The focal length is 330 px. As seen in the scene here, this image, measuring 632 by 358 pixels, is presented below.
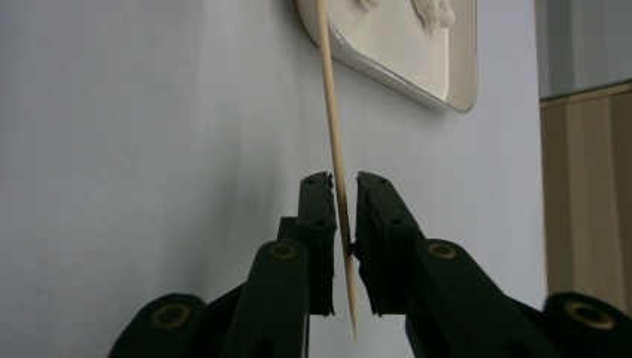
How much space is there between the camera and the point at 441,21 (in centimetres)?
20.2

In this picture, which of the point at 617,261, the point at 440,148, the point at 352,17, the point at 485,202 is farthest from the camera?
the point at 617,261

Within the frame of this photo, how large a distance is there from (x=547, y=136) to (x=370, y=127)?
125.5cm

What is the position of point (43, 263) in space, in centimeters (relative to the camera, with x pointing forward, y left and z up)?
(7.9, 6.7, -2.1)

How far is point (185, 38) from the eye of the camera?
10.7 centimetres

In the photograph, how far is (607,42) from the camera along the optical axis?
3.421 feet

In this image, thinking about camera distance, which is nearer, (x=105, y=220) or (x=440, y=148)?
(x=105, y=220)

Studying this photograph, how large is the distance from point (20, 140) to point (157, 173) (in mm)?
32

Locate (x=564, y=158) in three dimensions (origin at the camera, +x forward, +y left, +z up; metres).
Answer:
(1.099, -0.852, 0.067)

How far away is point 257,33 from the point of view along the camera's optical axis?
0.126 m

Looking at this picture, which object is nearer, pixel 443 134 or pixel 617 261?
pixel 443 134

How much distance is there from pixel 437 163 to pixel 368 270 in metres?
0.156

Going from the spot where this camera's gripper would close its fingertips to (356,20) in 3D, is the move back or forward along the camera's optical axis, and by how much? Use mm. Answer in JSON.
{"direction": "forward", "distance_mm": 51}

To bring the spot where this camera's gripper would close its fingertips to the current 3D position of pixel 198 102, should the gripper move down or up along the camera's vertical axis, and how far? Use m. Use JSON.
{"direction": "up", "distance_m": 0.032}

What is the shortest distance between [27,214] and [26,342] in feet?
0.099

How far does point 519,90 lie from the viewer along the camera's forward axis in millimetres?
344

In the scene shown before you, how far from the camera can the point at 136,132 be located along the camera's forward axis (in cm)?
9.5

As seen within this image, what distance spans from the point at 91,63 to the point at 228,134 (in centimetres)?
4.4

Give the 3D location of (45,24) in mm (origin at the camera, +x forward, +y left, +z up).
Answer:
(82, 69, 39)

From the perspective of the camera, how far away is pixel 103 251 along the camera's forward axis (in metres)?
0.087

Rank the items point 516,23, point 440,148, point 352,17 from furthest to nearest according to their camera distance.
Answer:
1. point 516,23
2. point 440,148
3. point 352,17

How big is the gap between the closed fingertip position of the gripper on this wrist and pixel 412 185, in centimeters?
9.4

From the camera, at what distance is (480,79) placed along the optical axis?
0.273 meters

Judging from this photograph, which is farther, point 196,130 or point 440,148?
point 440,148

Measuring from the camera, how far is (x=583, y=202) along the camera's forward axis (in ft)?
3.456

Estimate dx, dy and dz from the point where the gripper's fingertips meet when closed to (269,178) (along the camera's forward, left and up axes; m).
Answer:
(0.013, 0.027, 0.007)

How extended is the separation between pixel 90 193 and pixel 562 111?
4.506 feet
